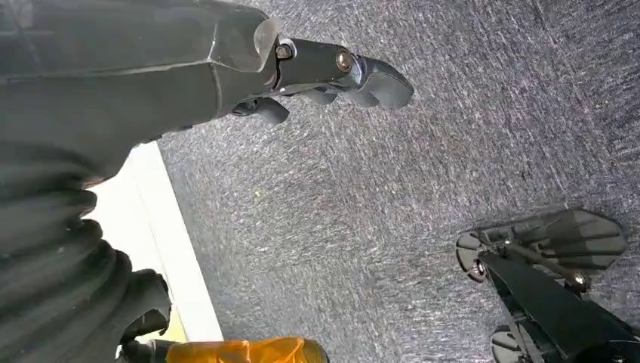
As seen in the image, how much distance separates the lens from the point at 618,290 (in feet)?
1.436

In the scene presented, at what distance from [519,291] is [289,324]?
0.718m

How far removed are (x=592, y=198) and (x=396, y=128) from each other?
309 mm

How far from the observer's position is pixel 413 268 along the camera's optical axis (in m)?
0.630

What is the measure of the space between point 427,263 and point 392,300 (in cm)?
12.5

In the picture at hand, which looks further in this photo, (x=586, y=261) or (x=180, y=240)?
(x=180, y=240)

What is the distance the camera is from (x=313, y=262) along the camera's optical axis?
2.620ft

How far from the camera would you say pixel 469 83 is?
509 mm

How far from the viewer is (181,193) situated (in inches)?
45.71

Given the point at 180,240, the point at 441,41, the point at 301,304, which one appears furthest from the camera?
the point at 180,240

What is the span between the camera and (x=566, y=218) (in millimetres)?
446

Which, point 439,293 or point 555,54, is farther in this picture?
point 439,293

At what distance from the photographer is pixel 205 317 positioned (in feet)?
3.805

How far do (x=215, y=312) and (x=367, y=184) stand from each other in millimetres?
834

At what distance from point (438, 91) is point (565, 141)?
0.199 m

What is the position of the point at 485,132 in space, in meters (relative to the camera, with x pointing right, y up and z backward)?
(0.252, 0.079, -0.505)

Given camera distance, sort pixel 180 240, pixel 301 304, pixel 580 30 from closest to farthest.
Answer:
pixel 580 30 → pixel 301 304 → pixel 180 240

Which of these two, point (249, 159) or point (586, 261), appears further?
point (249, 159)

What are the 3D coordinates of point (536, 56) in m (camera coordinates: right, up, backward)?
(0.295, 0.178, -0.448)

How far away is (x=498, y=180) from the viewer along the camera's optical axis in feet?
1.660

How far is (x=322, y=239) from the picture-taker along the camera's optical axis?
2.510ft

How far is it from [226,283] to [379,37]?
88.1cm

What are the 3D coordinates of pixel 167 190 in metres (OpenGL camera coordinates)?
(-0.583, -0.026, -1.191)
